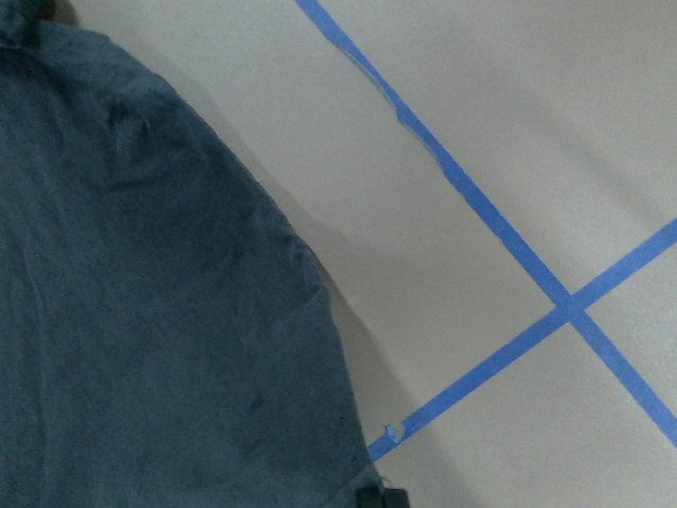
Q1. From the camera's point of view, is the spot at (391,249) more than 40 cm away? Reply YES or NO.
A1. NO.

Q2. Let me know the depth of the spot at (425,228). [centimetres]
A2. 28.7 cm.

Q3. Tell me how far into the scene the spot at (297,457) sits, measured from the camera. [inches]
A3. 9.7 in.

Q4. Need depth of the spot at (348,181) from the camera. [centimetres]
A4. 29.5 cm.

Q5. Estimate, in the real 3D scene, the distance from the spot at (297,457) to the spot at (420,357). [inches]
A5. 3.7 in.

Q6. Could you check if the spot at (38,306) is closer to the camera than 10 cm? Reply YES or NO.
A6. NO.

